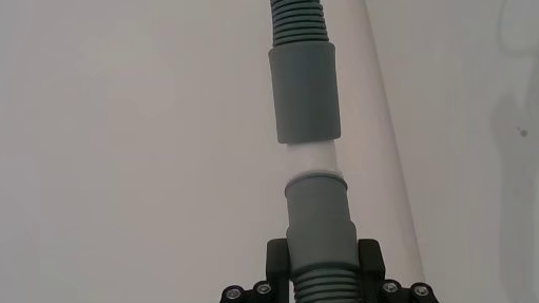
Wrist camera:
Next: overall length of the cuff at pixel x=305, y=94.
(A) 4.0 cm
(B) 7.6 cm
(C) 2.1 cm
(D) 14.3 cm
A
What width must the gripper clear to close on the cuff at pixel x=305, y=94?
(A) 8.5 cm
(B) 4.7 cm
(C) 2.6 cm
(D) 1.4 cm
C
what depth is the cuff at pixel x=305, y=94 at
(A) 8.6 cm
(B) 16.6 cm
B
